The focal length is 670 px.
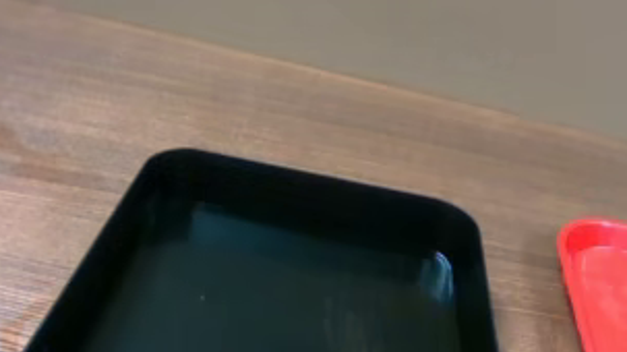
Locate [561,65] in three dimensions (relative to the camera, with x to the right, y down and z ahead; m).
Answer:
(0.223, -0.100, 0.581)

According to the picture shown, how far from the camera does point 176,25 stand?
2.037ft

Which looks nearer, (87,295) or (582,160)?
(87,295)

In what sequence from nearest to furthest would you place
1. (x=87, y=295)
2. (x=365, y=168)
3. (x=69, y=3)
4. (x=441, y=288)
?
(x=87, y=295), (x=441, y=288), (x=365, y=168), (x=69, y=3)

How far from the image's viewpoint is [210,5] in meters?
0.605

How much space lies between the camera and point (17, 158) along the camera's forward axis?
42.6 centimetres

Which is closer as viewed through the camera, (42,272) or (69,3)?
(42,272)

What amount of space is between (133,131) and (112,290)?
0.534 ft

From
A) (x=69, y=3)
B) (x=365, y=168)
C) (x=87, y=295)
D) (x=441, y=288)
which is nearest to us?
(x=87, y=295)

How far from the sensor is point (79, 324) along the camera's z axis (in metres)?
0.309

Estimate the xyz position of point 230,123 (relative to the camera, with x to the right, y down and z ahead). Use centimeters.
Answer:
(-5.9, -3.9, 50.5)

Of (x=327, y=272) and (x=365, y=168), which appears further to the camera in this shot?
(x=365, y=168)

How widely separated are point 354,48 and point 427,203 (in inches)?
10.59

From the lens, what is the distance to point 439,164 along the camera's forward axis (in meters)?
0.507

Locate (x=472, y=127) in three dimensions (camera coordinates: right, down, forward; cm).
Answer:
(13.9, -4.2, 57.4)

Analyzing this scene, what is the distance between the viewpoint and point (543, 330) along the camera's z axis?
0.367 meters

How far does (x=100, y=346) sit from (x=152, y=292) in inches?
1.57

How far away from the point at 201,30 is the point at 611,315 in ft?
1.386

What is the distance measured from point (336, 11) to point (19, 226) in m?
0.326

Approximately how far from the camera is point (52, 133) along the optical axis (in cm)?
45.5

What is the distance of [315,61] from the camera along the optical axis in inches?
24.30

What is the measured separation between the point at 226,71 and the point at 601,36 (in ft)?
1.068

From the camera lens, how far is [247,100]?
0.542 meters
